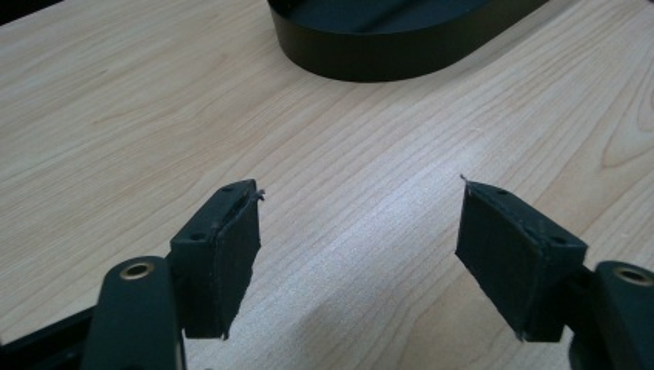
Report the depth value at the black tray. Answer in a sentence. It's about 7.1 inches away.
